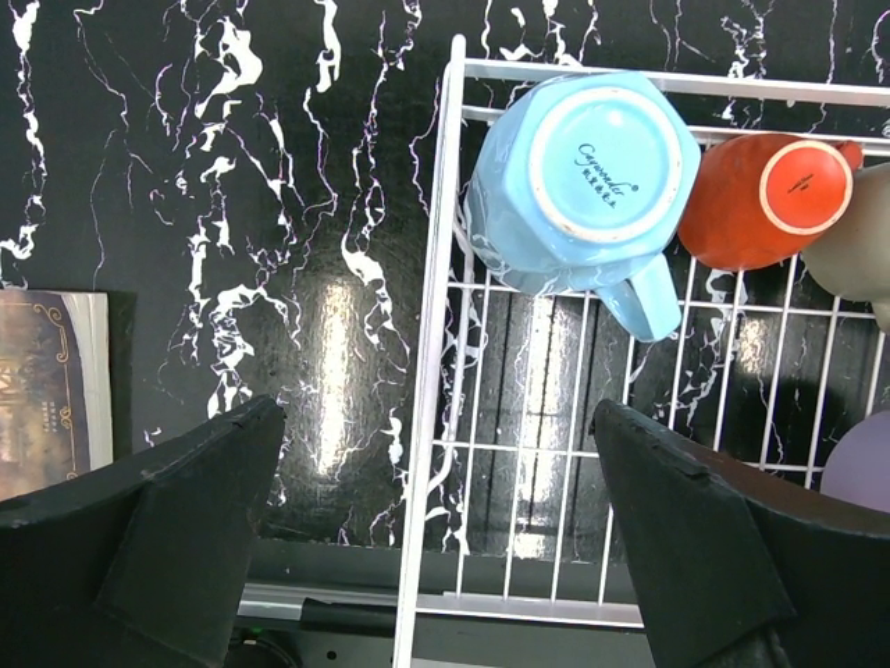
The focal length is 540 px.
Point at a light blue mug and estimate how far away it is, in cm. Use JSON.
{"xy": [586, 170], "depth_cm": 16.8}
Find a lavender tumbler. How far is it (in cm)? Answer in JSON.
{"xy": [857, 466], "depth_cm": 29.0}
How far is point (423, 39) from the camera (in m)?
0.310
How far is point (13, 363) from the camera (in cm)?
30.5
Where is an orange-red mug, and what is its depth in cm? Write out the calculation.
Pixel: (771, 191)
Edge pixels: (761, 265), (778, 134)
Span in the image = √((778 - 761)² + (265 - 134)²) = 132 px
Physical span ≈ 5.6 cm
Distance from the camera = focal length × physical span / span in the image = 540 × 5.6 / 132 = 22.9 cm
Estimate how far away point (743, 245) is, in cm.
24.0
